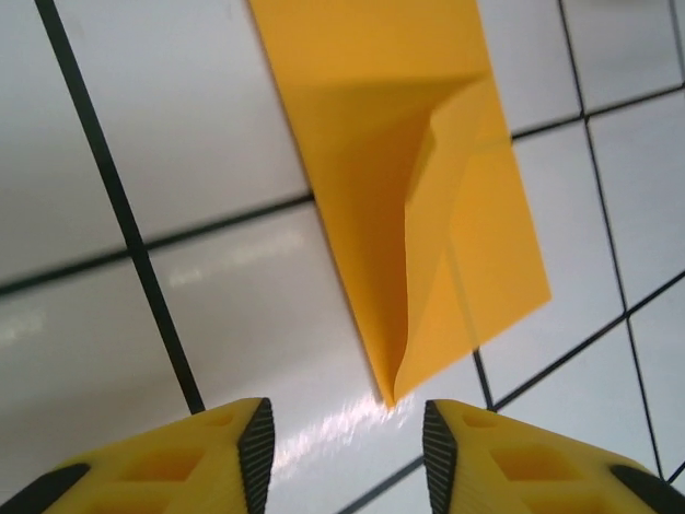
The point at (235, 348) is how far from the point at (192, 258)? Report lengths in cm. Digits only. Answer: 2.8
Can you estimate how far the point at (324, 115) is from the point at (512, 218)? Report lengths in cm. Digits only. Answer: 9.0
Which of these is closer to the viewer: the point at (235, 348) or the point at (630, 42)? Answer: point at (235, 348)
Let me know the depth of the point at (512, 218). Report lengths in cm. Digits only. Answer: 17.7
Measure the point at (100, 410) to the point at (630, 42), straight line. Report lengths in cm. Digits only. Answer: 28.0
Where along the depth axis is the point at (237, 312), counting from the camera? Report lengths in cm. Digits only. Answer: 12.4
